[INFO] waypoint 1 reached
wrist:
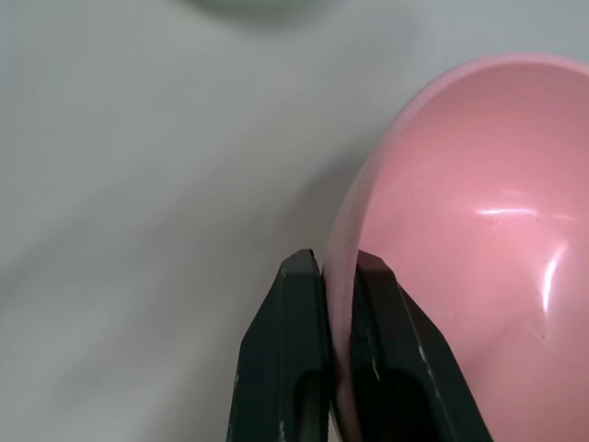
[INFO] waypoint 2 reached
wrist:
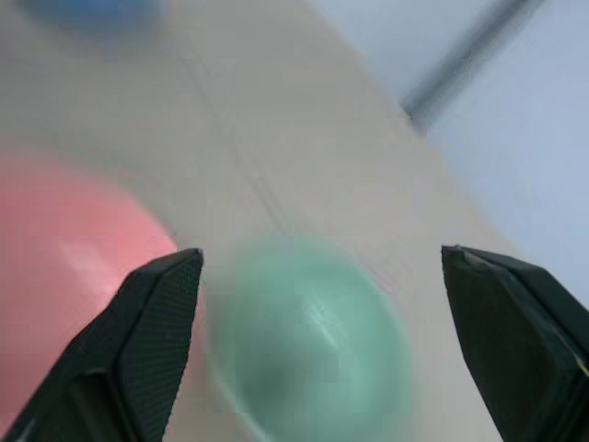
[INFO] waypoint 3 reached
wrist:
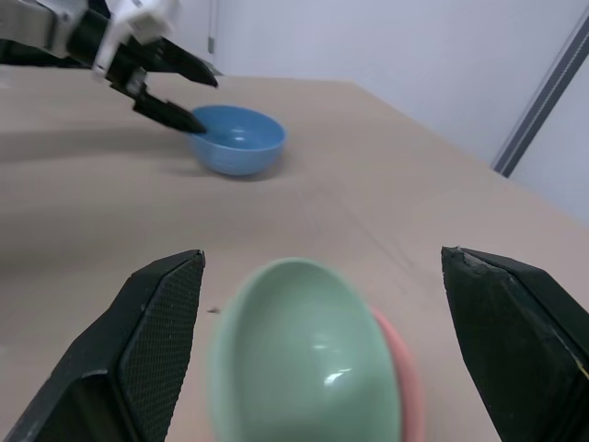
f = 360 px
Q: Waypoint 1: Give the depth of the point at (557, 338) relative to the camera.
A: Approx. 14.0 cm.
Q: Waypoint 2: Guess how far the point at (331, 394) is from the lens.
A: Approx. 24.5 cm.
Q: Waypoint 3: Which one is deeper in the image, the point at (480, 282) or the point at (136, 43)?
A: The point at (136, 43).
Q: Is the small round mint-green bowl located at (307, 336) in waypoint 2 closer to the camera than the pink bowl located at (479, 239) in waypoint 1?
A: No.
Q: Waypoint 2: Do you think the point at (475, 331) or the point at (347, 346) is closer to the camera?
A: The point at (475, 331).
